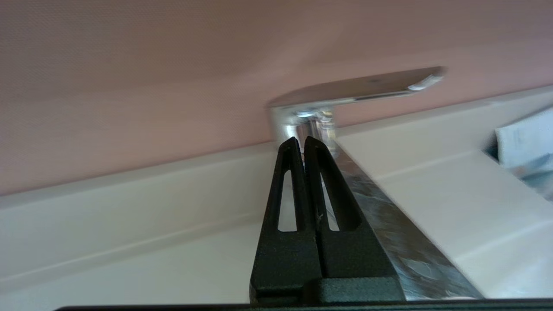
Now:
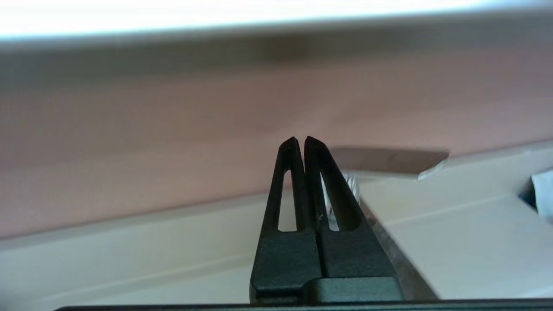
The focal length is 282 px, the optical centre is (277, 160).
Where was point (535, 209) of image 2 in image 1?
[498, 161]
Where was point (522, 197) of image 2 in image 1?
[486, 151]
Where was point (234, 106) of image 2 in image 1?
[194, 41]
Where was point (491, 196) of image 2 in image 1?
[459, 151]
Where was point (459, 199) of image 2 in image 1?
[430, 153]
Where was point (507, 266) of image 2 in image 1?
[476, 213]
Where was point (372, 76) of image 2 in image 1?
[349, 10]
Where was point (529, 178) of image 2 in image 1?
[492, 132]
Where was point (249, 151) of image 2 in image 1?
[214, 98]
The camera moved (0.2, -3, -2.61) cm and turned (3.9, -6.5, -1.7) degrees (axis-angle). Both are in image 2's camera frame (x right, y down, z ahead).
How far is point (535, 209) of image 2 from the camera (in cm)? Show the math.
In image 1: (498, 161)
Lens distortion: small
Without the rotation = (498, 161) rotated by (-3.9, 6.5, 1.7) degrees = (555, 189)
Shift in x = 555 - 535 = 20 px
Pixels from centre = 555 - 277 = 278 px
Depth = (focal length * move right - pixels from centre * move ahead) / shift = (282 * 0.2 - 278 * (-2.61)) / 20 = (56.4 - (-725.58)) / 20 = 781.98 / 20 = 39.1 cm
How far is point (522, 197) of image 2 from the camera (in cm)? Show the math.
In image 1: (486, 151)
Lens distortion: small
Without the rotation = (486, 151) rotated by (-3.9, 6.5, 1.7) degrees = (541, 178)
Shift in x = 541 - 522 = 19 px
Pixels from centre = 541 - 277 = 264 px
Depth = (focal length * move right - pixels from centre * move ahead) / shift = (282 * 0.2 - 264 * (-2.61)) / 19 = (56.4 - (-689.04)) / 19 = 745.44 / 19 = 39.2 cm
